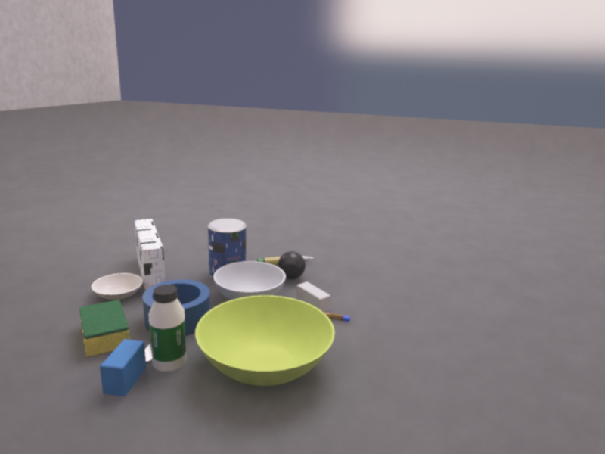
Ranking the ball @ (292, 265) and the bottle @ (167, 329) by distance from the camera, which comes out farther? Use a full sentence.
Of the ball @ (292, 265) and the bottle @ (167, 329), the one farther from the camera is the ball.

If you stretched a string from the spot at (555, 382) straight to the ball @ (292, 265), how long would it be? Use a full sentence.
The segment joining the spot at (555, 382) and the ball @ (292, 265) has a length of 469mm.

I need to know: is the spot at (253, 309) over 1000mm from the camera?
No.

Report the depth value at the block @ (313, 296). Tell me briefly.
The camera is separated from the block @ (313, 296) by 777mm.

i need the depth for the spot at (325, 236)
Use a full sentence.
The z-distance from the camera to the spot at (325, 236) is 1148mm.

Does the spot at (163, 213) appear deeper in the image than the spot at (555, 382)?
Yes.

